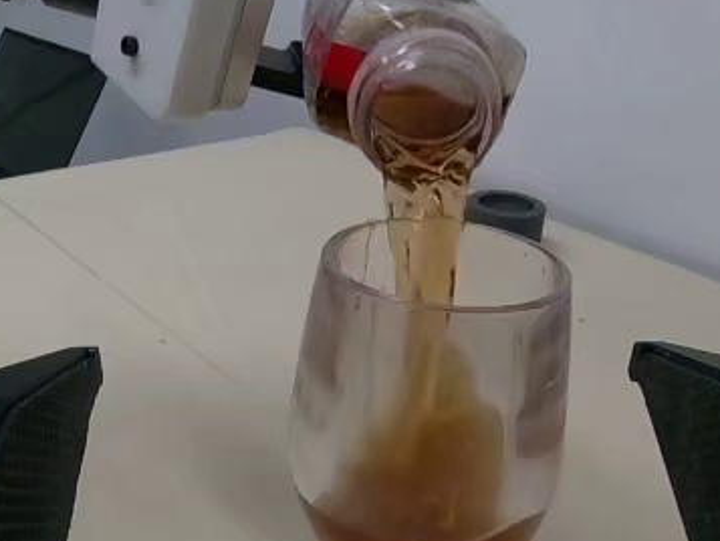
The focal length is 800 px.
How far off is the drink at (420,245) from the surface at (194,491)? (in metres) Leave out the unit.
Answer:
0.199
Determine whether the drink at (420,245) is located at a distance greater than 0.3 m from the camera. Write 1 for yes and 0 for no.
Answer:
0
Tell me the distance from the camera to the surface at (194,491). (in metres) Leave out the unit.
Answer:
0.345
